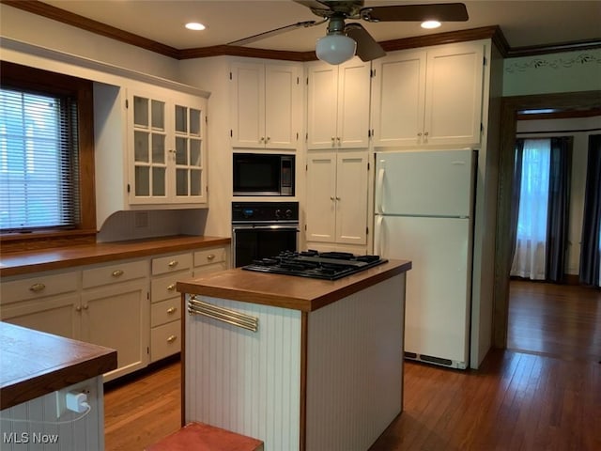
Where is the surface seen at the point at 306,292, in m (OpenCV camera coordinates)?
(0.02, 0.27, 1.92)

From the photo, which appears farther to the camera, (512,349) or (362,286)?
(512,349)

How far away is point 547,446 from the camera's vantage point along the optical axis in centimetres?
247

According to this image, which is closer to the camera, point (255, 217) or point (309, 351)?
point (309, 351)

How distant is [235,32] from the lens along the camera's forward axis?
352 centimetres

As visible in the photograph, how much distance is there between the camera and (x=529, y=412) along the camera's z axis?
9.36 feet

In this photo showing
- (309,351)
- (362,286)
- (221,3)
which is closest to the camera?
(309,351)

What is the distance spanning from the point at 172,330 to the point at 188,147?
1.48 meters

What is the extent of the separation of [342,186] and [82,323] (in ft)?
7.24

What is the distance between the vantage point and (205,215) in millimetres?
4145

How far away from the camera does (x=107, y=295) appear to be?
3000 mm

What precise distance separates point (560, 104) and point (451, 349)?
211cm

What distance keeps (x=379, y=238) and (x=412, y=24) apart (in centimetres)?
156

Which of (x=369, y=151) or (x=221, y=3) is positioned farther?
(x=369, y=151)

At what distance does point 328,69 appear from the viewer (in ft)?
13.0

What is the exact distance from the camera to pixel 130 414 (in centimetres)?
278

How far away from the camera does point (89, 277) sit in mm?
2875

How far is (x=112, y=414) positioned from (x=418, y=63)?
3.20m

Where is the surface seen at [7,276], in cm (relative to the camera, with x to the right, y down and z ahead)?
(-151, 26, 243)

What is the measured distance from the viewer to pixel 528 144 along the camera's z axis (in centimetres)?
690

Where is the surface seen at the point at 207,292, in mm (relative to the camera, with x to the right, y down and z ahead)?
(-407, 292, 2053)

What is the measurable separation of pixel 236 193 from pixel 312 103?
1010mm

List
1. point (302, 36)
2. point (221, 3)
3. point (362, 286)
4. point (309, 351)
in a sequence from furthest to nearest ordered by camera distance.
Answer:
point (302, 36)
point (221, 3)
point (362, 286)
point (309, 351)
